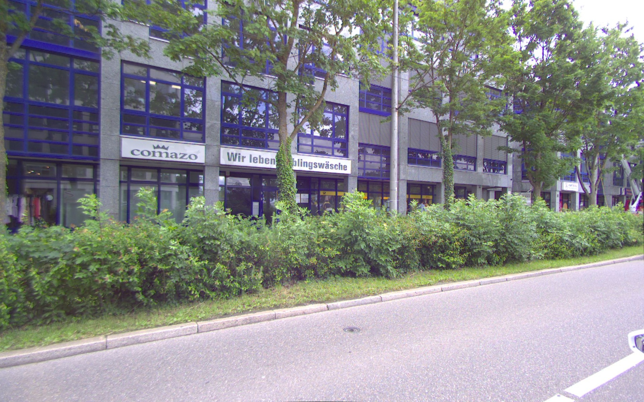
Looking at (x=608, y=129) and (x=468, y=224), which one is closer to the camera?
(x=468, y=224)

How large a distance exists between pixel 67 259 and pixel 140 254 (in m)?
0.76

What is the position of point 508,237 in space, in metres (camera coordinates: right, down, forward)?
(4.74, 0.85, 8.51)

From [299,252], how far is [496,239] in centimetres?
555

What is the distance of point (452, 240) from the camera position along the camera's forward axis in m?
7.60

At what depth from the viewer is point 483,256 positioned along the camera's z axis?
8513mm

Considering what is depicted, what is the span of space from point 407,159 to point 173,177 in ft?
44.1

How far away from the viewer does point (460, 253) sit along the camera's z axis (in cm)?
796

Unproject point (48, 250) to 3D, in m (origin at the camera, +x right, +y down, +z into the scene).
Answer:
(-3.41, 0.56, 4.07)

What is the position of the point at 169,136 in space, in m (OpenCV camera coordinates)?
(-6.38, -2.63, 13.56)

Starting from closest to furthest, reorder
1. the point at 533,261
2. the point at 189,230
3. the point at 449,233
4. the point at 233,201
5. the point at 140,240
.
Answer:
the point at 140,240, the point at 189,230, the point at 449,233, the point at 533,261, the point at 233,201

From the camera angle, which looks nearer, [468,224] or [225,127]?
[468,224]

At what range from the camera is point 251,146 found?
597 inches

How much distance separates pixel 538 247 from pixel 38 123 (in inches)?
670

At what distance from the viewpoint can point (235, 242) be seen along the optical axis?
5276mm

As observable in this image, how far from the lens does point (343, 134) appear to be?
18.2 m

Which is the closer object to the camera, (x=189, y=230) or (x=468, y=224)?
(x=189, y=230)

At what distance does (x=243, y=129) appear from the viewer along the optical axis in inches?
598

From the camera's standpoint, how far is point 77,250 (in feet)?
12.7

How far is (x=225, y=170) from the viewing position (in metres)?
17.2

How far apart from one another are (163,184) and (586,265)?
16841mm

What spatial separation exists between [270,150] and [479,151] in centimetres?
1626

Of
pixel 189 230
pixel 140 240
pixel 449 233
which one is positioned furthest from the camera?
pixel 449 233
